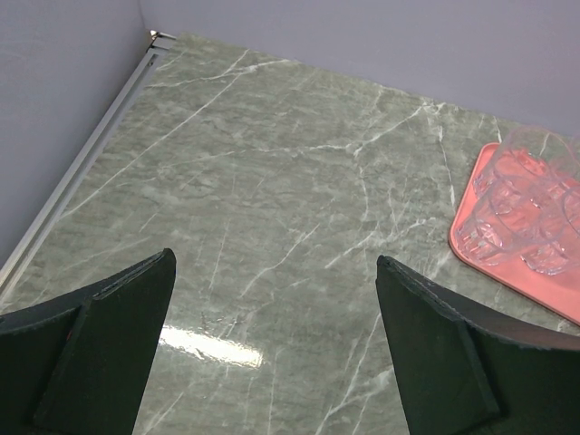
the salmon-pink rounded-corner tray at pixel (556,292) sideways correction: right: 334 millimeters
camera depth of the salmon-pink rounded-corner tray at pixel (556,292): 431 millimeters
